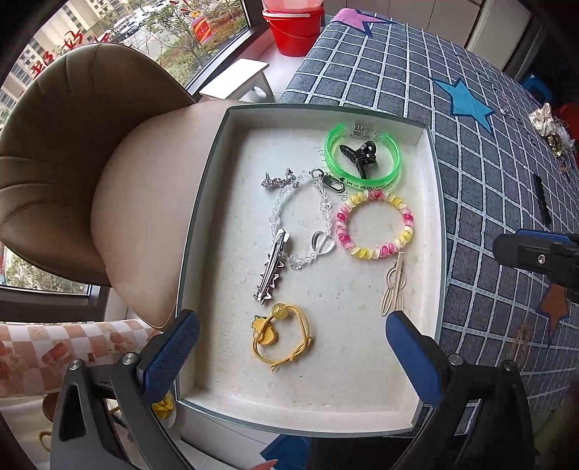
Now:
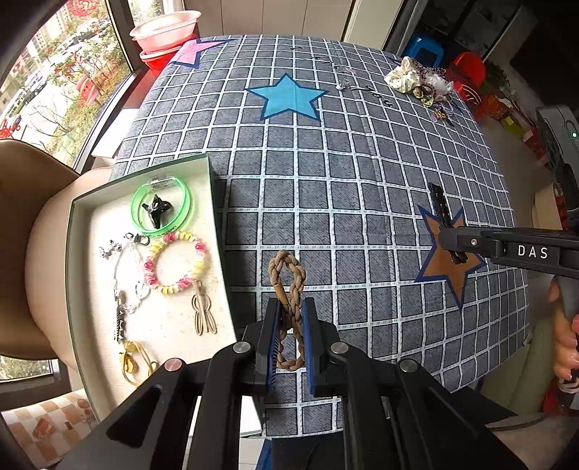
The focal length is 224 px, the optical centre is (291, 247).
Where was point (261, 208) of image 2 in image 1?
[459, 201]
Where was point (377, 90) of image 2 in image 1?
[526, 126]
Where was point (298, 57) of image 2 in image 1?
[464, 66]
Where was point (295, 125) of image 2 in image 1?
[479, 133]
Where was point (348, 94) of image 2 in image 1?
[508, 121]
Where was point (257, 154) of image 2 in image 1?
[454, 147]
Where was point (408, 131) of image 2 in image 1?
[546, 175]
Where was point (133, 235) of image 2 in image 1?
[323, 174]
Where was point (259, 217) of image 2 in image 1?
[458, 209]
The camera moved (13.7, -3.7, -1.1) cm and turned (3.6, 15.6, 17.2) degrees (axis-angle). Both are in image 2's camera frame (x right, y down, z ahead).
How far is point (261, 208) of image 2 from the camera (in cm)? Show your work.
Same point in image 1: (459, 201)
Lens distortion: too large to triangulate
Estimated depth ≈ 24.3 cm
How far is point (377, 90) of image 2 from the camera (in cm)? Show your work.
Same point in image 1: (526, 126)
Lens distortion: too large to triangulate
Estimated depth ≈ 32.7 cm
